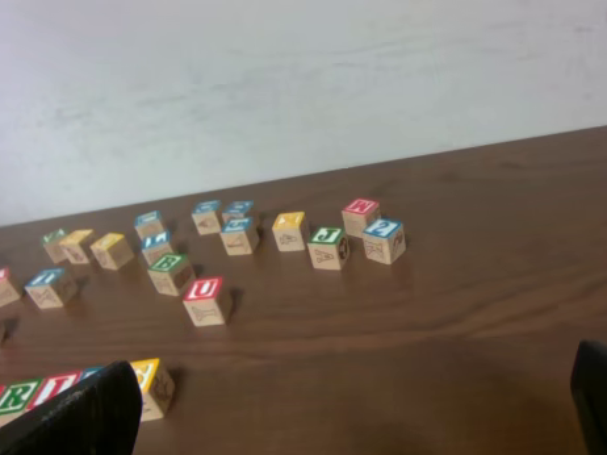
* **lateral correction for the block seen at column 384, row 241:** right
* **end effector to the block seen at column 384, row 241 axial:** 11.2 inches
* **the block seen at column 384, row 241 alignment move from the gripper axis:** right: 1.4 inches and down: 3.8 inches
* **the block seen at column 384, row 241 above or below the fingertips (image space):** above
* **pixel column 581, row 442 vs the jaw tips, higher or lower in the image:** lower
